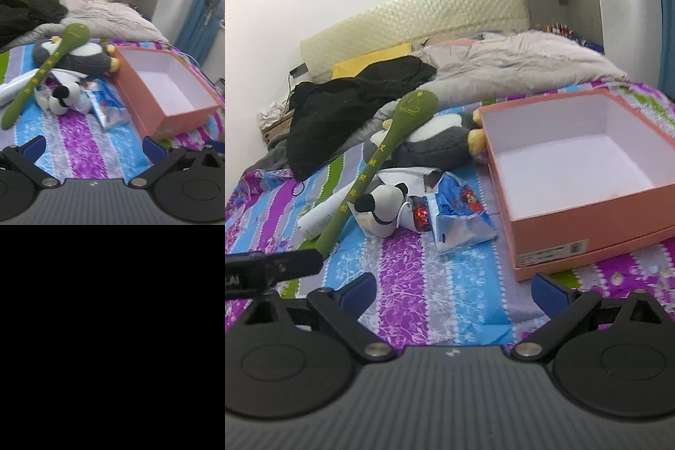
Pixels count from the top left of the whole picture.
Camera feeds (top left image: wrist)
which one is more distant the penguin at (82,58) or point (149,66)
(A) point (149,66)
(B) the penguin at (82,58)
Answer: (A) point (149,66)
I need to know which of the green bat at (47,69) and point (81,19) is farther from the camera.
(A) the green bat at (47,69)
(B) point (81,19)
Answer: (B) point (81,19)
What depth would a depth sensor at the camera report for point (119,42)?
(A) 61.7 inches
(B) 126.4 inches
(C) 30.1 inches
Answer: (C) 30.1 inches
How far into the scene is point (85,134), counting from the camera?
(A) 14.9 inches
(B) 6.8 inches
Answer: (A) 14.9 inches
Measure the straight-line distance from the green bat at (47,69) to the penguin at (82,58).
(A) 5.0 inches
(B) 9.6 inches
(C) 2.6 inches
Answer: (A) 5.0 inches
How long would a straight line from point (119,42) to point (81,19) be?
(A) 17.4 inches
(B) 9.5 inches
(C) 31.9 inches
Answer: (B) 9.5 inches
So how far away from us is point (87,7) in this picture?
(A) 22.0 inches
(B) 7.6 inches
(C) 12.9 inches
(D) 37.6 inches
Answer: (D) 37.6 inches
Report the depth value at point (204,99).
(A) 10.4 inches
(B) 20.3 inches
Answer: (B) 20.3 inches
